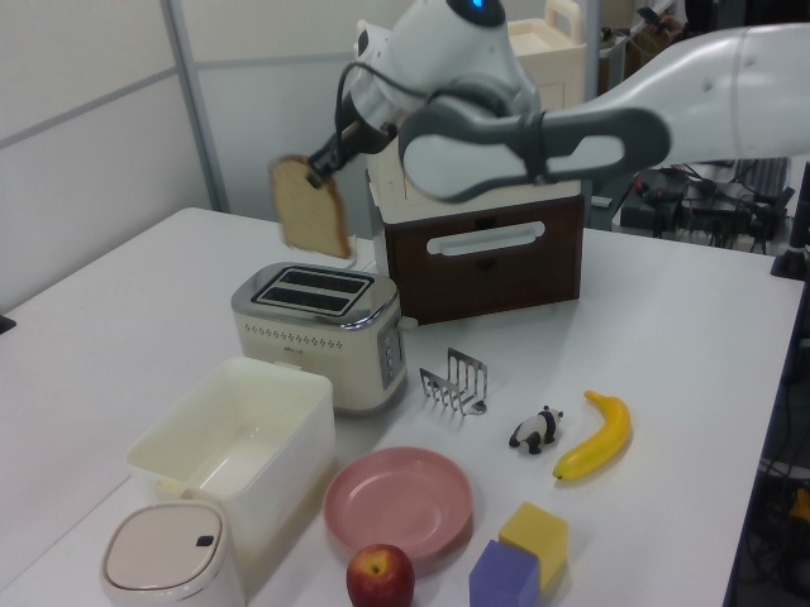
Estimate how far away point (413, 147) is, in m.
0.732
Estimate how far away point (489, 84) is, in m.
0.763
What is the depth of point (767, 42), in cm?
61.2
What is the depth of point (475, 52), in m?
0.754
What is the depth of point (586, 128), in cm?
65.7
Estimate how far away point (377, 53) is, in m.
0.819
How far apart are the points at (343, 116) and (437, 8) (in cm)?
19.6
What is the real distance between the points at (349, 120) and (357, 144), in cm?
3.1
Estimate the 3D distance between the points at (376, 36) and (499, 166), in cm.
26.6
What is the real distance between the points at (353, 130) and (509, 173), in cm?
24.5
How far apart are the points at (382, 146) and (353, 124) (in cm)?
4.5
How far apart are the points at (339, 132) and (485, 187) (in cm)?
24.1
